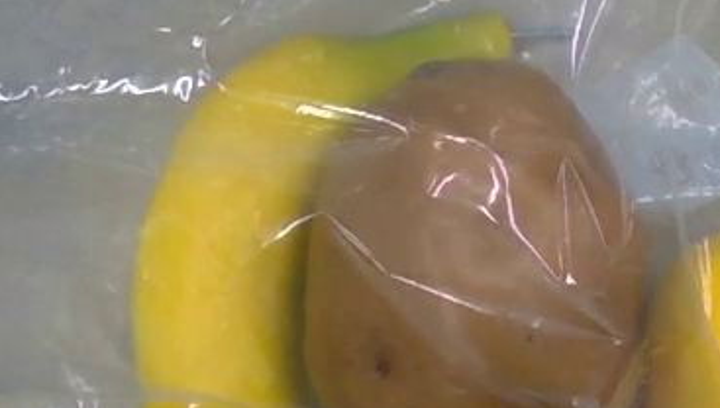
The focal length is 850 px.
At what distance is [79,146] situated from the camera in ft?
0.669

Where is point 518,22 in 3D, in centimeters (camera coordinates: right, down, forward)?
(3.7, -4.2, 19.5)

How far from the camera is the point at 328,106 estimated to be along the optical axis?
0.567 feet

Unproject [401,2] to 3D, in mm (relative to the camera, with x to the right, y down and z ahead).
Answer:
(10, -46, 198)

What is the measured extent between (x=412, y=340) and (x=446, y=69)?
0.055 m

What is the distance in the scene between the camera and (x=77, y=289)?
0.666 feet

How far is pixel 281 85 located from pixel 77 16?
0.199 feet

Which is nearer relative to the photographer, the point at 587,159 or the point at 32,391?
the point at 587,159

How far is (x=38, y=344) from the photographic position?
0.207 meters

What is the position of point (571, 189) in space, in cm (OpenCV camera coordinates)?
(3.8, -0.3, 14.9)

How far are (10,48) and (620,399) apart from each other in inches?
6.19

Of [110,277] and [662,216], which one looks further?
[110,277]

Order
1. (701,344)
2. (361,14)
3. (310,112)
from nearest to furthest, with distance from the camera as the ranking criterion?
(701,344), (310,112), (361,14)

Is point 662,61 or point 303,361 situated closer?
point 303,361

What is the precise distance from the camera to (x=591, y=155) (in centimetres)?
15.5

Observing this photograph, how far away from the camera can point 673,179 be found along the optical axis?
0.603ft

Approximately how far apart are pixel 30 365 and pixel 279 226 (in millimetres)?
80

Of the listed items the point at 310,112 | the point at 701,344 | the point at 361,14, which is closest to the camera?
the point at 701,344

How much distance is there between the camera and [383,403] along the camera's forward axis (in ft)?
0.492

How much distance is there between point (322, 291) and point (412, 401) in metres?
0.026

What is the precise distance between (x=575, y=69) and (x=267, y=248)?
0.081 m

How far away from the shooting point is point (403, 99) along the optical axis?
0.164 meters

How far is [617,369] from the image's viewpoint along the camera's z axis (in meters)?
0.146
